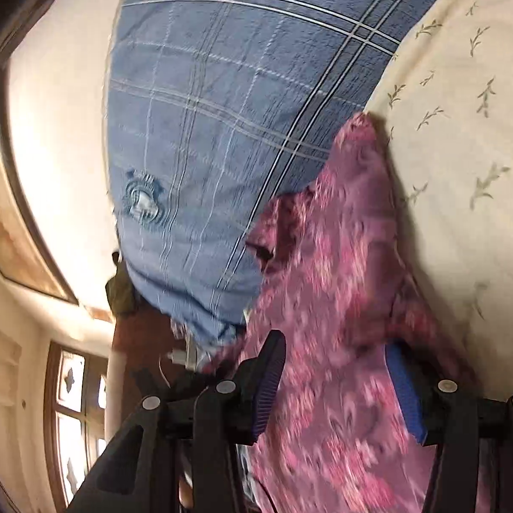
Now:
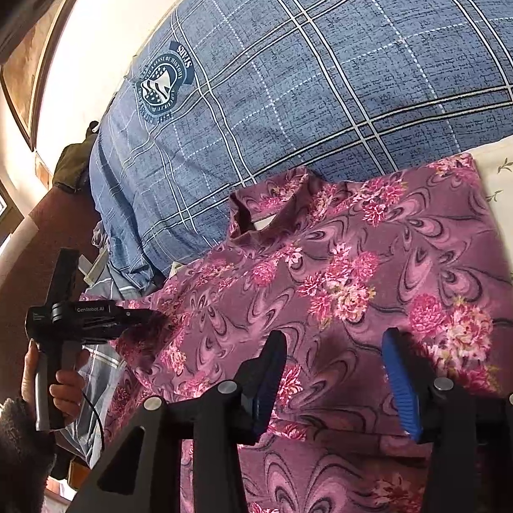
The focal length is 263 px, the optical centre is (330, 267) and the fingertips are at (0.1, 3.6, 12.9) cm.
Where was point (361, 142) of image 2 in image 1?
[295, 154]
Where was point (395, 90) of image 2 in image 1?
[284, 105]
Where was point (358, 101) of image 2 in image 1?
[269, 130]
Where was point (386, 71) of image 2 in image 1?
[268, 97]
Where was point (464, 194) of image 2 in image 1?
[354, 154]
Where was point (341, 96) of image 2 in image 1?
[258, 135]
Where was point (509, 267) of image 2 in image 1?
[402, 195]
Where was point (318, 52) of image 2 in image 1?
[220, 116]
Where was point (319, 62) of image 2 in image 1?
[226, 123]
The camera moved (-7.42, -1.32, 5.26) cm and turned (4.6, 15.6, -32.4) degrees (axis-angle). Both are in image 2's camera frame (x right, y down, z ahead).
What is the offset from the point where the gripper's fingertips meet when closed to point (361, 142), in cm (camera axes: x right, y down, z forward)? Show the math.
In image 1: (295, 154)
Lens distortion: large, but it has little effect on this depth
With the camera's turn undone = (295, 154) rotated by (-4.6, -15.6, 32.4) degrees = (287, 152)
Disparity in x = 287 - 361 = -74 px
Pixels from centre = 287 - 330 = -43 px
Depth = (focal length · move right - pixels from centre · move ahead) / disparity = (263 · (-7.42) - (-43) · 5.26) / (-74) = (-1951.46 - (-226.18)) / (-74) = -1725.28 / (-74) = 23.3 cm
Right of the camera ≈ 3.0 cm
Down from the camera ≈ -12.2 cm
Offset = (right, down, depth) - fingertips = (3.0, -12.2, 23.3) - (0.1, 3.6, 12.9) = (2.9, -15.8, 10.4) cm
If I closed now, would that point be between the fingertips? no
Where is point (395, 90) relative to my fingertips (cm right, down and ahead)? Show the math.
In image 1: (284, 105)
Lens distortion: large, but it has little effect on this depth
With the camera's turn undone = (284, 105) rotated by (-4.6, -15.6, 32.4) degrees = (304, 108)
Disparity in x = 304 - 395 = -91 px
Pixels from centre = 304 - 330 = -26 px
Depth = (focal length · move right - pixels from centre · move ahead) / disparity = (263 · (-7.42) - (-26) · 5.26) / (-91) = (-1951.46 - (-136.76)) / (-91) = -1814.7 / (-91) = 19.9 cm
Right of the camera ≈ 6.0 cm
Down from the camera ≈ -16.5 cm
Offset = (right, down, depth) - fingertips = (6.0, -16.5, 19.9) - (0.1, 3.6, 12.9) = (5.9, -20.1, 7.0) cm
If I closed now, would that point be between the fingertips? no
